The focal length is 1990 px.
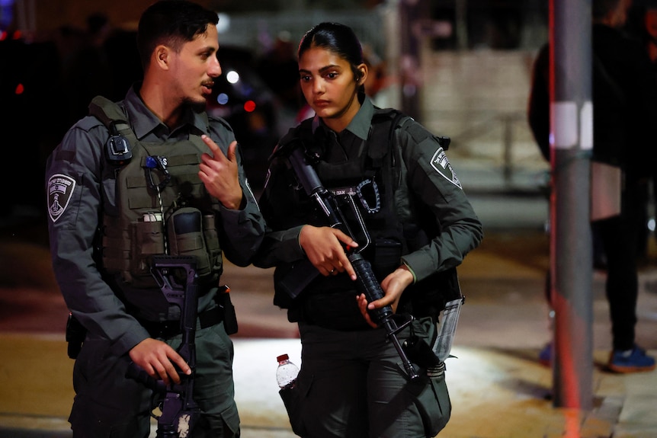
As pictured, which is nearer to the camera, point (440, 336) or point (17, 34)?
point (440, 336)

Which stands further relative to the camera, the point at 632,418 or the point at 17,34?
the point at 17,34

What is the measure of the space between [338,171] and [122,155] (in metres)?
0.97

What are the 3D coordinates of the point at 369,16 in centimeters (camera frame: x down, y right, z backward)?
(-523, 105, -5134)

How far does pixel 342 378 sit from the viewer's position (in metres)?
6.93

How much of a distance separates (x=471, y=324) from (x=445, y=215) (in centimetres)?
786

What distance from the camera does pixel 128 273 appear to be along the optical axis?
20.6 feet

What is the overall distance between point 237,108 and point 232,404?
2329 cm

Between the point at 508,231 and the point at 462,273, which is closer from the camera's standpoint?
the point at 462,273

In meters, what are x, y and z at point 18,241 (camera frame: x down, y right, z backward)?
(0.24, -3.33, -21.41)

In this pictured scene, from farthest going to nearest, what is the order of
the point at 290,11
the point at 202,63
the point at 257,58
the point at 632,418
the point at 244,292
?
the point at 290,11 > the point at 257,58 > the point at 244,292 > the point at 632,418 > the point at 202,63

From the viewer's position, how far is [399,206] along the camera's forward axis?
681 cm

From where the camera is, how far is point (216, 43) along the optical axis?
21.2ft

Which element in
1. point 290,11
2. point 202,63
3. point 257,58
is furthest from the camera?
point 290,11

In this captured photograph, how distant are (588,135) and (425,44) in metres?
34.3

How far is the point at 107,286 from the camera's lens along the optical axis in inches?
242

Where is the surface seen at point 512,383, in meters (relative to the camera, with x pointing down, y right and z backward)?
(0.95, 1.06, -11.48)

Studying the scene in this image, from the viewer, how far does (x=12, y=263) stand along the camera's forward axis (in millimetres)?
19203

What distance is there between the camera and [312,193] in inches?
263

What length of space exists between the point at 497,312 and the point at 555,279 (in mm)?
4565

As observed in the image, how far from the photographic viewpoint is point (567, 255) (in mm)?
10555

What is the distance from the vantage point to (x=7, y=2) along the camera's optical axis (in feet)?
59.5

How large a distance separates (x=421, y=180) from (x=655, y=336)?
24.4 ft
